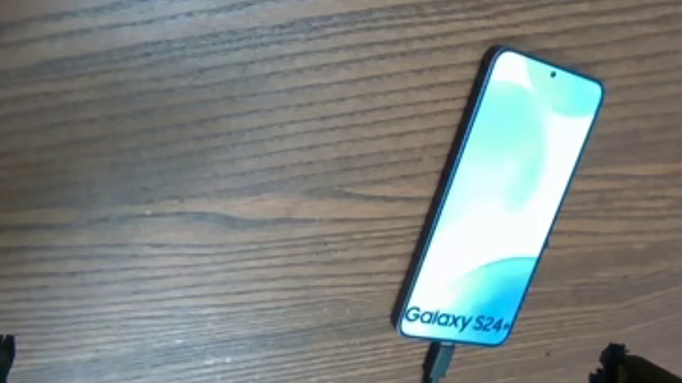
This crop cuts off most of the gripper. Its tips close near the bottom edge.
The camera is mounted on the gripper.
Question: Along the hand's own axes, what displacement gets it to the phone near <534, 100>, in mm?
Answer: You'd move 112 mm to the right, 34 mm down and 220 mm forward.

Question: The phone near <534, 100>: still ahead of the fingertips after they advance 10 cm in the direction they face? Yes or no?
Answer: yes

